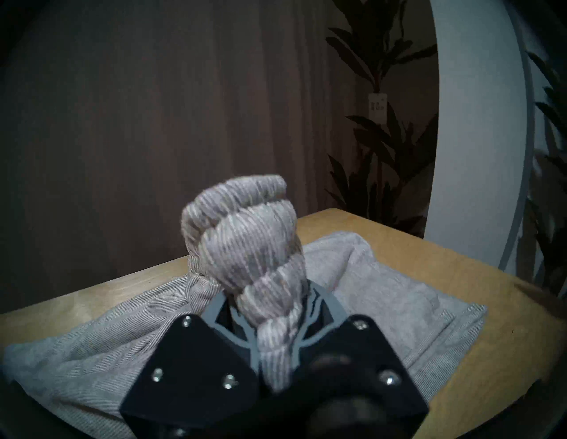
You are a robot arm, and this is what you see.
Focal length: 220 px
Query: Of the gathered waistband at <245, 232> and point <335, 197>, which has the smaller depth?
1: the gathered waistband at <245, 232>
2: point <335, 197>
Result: 1: the gathered waistband at <245, 232>
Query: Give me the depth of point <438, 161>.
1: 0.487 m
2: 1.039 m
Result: 1: 0.487 m
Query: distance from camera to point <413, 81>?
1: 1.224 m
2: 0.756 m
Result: 2: 0.756 m
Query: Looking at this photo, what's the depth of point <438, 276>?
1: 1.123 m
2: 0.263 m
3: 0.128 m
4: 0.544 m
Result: 2: 0.263 m
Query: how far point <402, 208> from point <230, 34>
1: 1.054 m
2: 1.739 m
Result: 1: 1.054 m
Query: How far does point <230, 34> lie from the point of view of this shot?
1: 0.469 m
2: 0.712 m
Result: 2: 0.712 m
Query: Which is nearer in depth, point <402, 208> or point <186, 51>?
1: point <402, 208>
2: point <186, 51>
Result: 2: point <186, 51>
